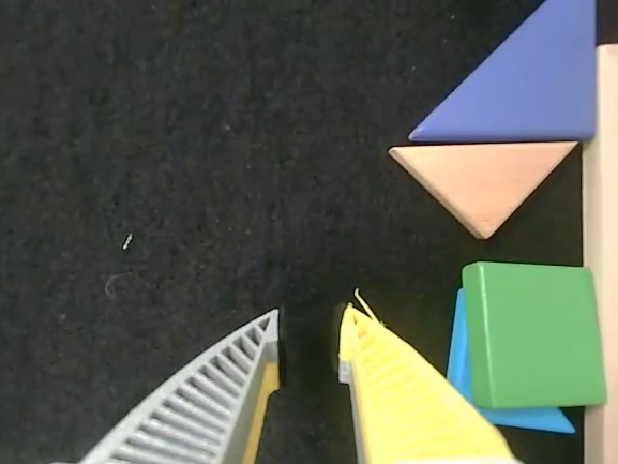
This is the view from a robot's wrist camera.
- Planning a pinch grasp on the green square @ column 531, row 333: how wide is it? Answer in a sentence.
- To grasp the green square @ column 531, row 333, the gripper must open about 3.4 centimeters.
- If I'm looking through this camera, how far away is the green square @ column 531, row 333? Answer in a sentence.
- From where the picture was taken, the green square @ column 531, row 333 is about 12.3 centimeters away.
